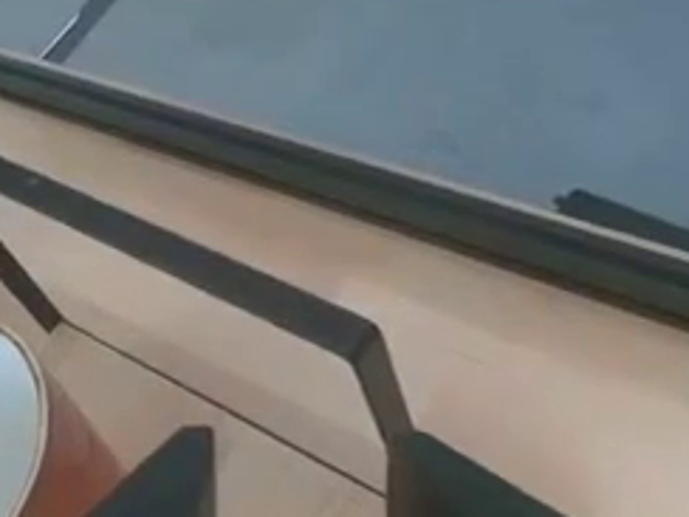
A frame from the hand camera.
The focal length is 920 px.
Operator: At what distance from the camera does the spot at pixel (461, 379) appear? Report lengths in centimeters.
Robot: 40.5 centimeters
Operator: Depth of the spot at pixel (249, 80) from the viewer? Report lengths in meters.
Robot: 1.918 meters
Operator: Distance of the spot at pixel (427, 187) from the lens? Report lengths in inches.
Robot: 17.7 inches
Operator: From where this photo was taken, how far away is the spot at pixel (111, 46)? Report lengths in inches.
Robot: 82.2 inches
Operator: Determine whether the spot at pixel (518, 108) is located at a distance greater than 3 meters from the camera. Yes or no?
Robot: No
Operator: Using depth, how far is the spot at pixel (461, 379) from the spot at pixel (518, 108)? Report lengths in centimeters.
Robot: 136.7 centimeters
